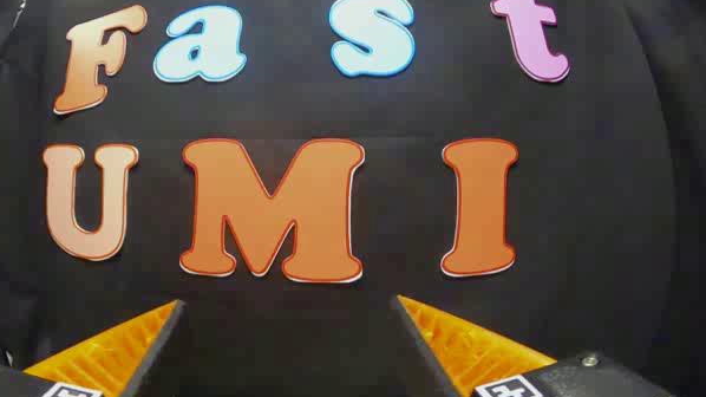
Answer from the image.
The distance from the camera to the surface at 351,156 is 740 millimeters.
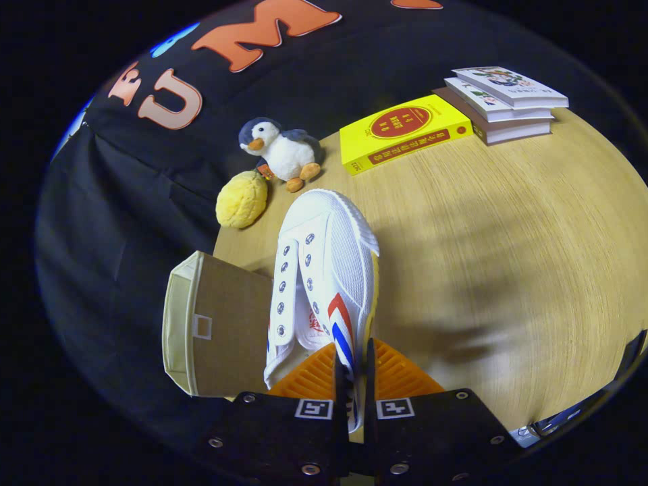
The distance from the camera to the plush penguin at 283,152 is 465 millimeters.
